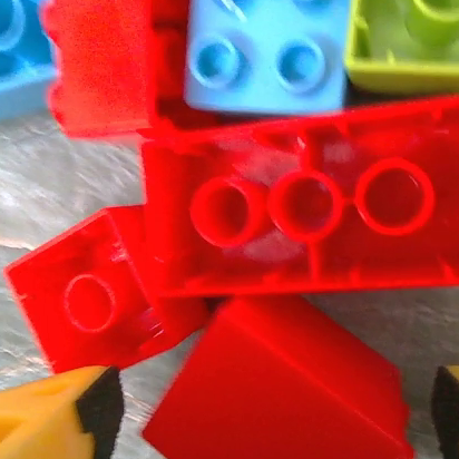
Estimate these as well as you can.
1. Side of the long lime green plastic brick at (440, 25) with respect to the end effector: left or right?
right
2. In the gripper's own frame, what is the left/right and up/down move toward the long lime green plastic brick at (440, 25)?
right 0.028 m, up 0.070 m
